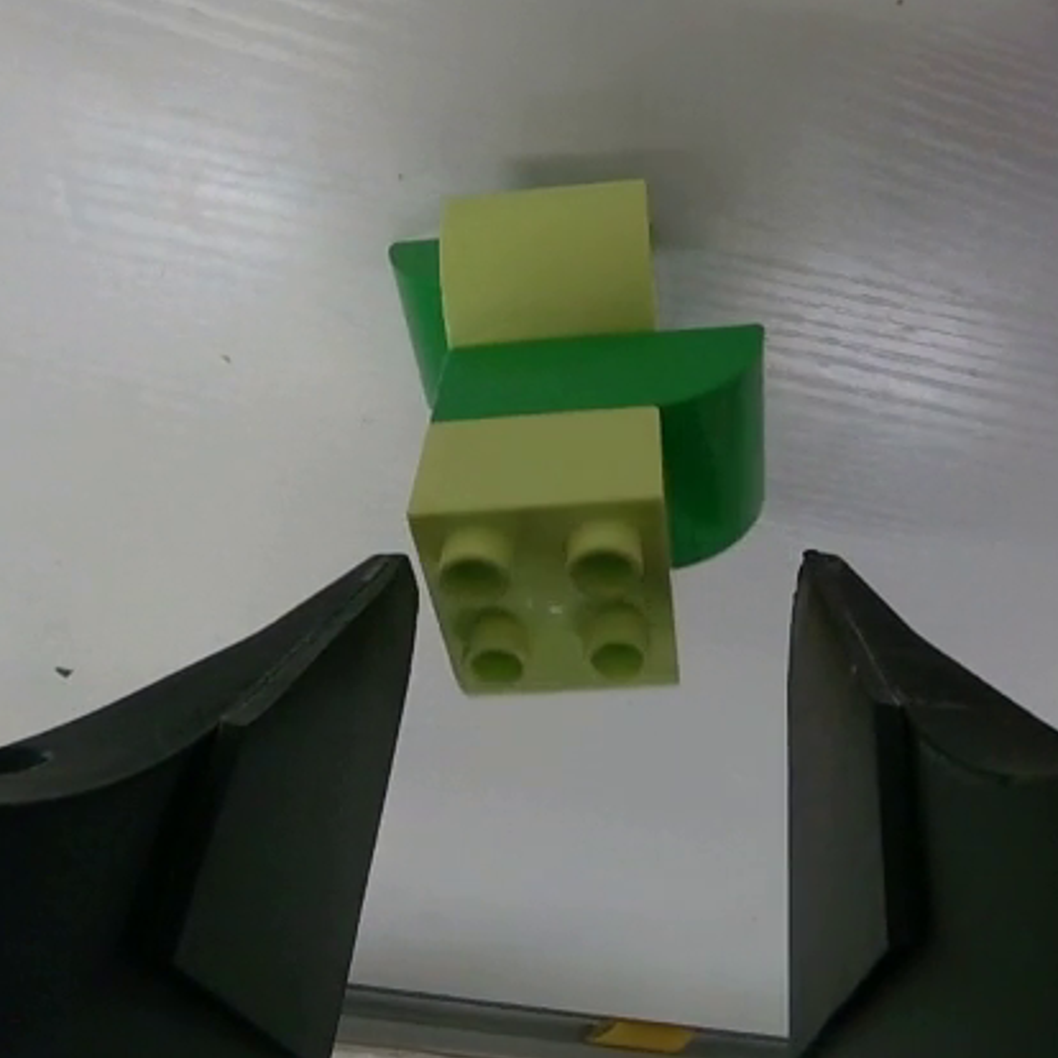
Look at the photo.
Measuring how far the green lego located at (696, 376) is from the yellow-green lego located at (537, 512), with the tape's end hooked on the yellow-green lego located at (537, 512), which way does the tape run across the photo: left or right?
right

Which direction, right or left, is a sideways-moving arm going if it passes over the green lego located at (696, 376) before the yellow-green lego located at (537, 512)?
left

